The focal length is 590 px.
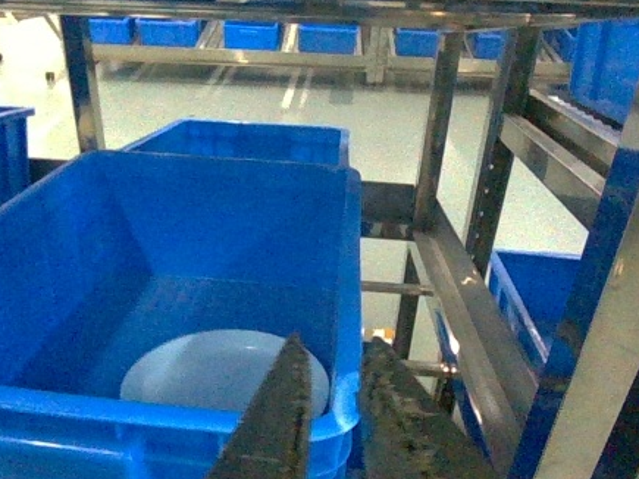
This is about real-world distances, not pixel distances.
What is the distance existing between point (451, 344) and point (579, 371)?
0.363m

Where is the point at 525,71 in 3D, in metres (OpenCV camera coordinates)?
(0.332, -0.274, 0.965)

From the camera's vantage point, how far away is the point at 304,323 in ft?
2.221

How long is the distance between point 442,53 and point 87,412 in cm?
88.2

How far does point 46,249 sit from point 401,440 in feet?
1.866

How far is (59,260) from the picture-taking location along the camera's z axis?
1.970 ft

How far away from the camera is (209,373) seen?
1.855 ft

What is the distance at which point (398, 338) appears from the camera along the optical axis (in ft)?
4.132

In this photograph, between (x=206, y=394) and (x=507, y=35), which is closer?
(x=206, y=394)

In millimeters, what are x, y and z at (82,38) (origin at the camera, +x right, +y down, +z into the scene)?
(-432, -367, 1028)

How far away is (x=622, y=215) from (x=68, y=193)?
521 millimetres

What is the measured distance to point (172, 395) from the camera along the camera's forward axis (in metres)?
0.529

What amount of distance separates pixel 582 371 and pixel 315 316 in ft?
1.197

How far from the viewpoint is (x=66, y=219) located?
610mm

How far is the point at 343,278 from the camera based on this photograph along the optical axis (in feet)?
1.407

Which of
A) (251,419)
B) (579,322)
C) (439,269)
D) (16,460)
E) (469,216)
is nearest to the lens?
(251,419)

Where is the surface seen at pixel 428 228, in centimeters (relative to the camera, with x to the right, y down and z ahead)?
(18.6, -1.9, 103.1)

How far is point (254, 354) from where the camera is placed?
1.916 feet

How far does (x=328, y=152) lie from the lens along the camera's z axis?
1.119 m

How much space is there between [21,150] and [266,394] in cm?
120.7

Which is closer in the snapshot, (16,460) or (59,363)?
(16,460)

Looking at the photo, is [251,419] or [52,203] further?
[52,203]

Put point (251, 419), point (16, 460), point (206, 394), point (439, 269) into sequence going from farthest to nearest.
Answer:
point (439, 269)
point (206, 394)
point (16, 460)
point (251, 419)
